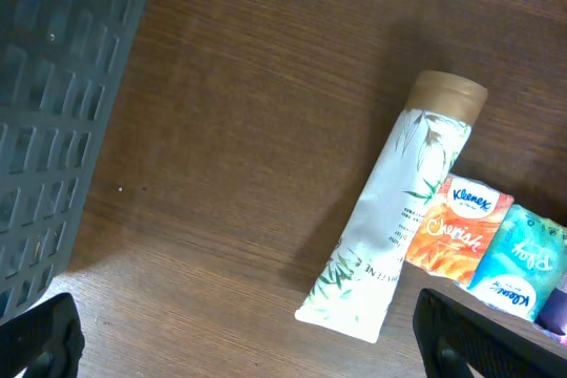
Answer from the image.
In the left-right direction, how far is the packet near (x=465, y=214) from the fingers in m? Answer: 0.16 metres right
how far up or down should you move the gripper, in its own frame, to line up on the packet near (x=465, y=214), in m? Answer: 0.06 metres down
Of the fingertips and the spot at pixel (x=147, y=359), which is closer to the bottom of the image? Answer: the spot at pixel (x=147, y=359)
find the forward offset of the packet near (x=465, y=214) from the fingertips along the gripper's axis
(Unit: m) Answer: 0.15 metres
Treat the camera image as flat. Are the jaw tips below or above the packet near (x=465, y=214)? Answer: below
